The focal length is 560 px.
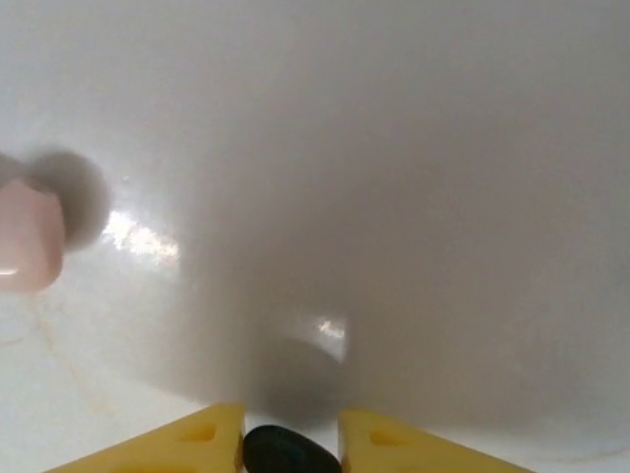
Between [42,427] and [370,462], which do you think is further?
[42,427]

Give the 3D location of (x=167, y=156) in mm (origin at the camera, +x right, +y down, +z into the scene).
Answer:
(-21, -12, 80)

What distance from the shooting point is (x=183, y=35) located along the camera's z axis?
0.072 metres

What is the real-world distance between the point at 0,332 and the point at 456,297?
78 mm

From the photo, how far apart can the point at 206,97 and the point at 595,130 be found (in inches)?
2.04

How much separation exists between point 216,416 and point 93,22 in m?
0.059

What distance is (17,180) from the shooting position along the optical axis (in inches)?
3.11

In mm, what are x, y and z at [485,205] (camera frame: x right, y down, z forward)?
(24, -4, 80)

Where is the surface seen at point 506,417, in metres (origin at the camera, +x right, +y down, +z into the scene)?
(0.032, 0.031, 0.097)

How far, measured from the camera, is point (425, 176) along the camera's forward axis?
3.11 inches

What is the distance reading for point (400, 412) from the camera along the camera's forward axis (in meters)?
0.097

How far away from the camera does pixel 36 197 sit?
7.7cm

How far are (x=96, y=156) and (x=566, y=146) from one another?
0.215 feet

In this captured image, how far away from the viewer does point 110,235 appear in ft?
0.281

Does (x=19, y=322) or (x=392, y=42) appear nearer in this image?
(x=392, y=42)

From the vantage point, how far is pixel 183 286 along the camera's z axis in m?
0.089

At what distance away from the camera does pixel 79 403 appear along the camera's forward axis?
0.332 feet

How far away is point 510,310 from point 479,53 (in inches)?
1.54

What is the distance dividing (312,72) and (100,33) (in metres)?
0.029

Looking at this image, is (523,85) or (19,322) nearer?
(523,85)

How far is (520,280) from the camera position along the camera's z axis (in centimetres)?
8.5
